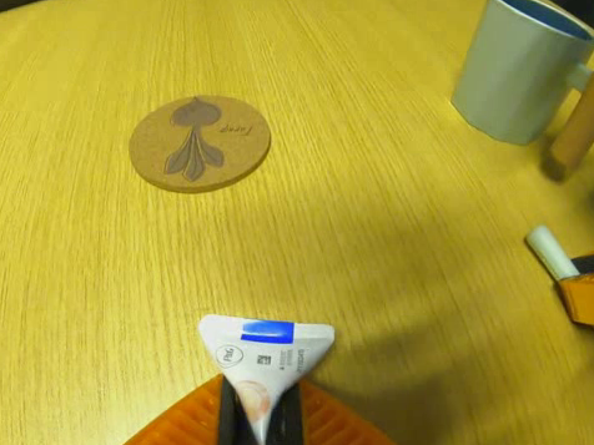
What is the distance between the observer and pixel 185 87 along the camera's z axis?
249mm

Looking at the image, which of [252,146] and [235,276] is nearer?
[235,276]

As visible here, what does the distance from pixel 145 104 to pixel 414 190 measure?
0.584ft

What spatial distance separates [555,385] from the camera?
0.478 ft

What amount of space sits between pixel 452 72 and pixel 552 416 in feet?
0.922

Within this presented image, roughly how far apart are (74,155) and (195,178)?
0.083 metres

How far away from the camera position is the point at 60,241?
0.567 ft

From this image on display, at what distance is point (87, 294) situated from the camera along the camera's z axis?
158mm

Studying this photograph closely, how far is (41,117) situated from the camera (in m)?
0.228

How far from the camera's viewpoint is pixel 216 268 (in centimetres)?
17.2

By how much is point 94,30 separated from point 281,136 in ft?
0.853

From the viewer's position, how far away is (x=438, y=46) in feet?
1.036

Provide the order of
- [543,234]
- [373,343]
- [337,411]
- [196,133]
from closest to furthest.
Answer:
[337,411] < [373,343] < [543,234] < [196,133]

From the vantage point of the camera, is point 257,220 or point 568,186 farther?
point 568,186

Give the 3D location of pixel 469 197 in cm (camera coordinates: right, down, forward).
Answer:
(9.6, -1.6, 20.7)

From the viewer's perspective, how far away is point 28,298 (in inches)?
6.02

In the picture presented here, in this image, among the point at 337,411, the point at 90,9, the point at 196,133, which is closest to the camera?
the point at 337,411

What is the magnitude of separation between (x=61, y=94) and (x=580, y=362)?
14.99 inches

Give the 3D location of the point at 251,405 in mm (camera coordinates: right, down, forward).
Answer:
(-14, 70, 120)

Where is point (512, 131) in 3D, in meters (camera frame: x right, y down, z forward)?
(0.142, -0.067, 0.229)

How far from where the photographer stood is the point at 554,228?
0.199 meters

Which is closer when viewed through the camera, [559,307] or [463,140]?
[559,307]

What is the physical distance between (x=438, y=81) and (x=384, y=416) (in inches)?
10.20
